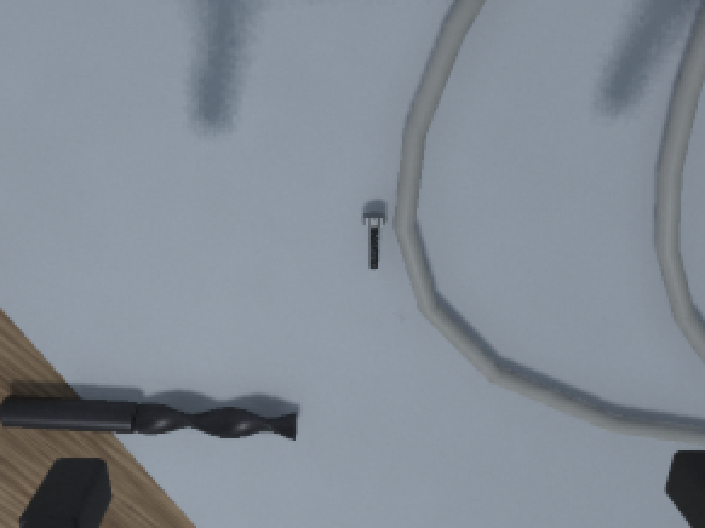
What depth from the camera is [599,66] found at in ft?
0.620

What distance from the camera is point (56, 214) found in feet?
0.626

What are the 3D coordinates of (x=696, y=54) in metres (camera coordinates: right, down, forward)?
(0.093, -0.057, 0.184)

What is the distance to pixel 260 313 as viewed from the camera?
0.678 feet

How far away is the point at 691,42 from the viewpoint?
0.185 m

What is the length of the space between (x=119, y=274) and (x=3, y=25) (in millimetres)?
76

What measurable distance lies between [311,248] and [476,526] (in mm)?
129

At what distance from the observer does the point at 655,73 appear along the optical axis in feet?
0.626

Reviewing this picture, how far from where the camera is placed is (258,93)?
184 mm

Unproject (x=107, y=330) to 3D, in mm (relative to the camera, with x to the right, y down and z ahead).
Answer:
(-80, 22, 205)

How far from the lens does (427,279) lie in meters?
0.201

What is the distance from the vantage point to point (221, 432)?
21.0 centimetres
